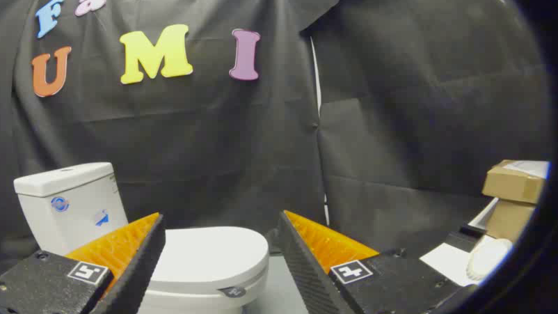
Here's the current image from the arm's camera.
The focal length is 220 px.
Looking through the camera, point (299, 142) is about 46.4 inches away.
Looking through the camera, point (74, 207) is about 14.6 inches away.
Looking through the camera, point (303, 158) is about 47.2 inches away.
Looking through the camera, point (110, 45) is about 31.9 inches away.
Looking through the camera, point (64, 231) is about 12.3 inches away.
